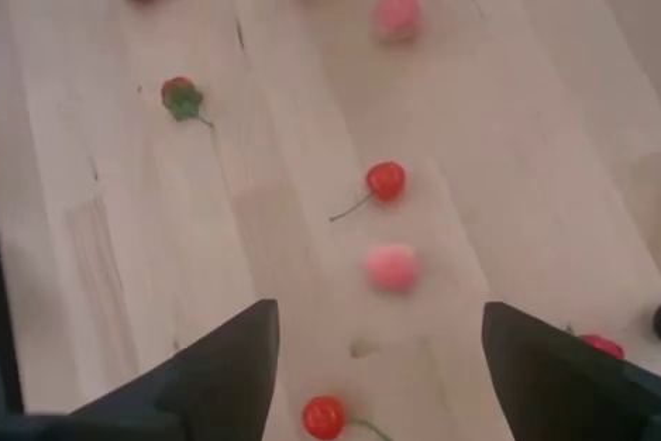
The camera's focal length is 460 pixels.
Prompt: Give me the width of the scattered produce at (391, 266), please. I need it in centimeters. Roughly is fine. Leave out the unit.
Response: 3

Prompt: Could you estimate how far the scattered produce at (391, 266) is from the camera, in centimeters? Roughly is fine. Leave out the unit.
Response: 28

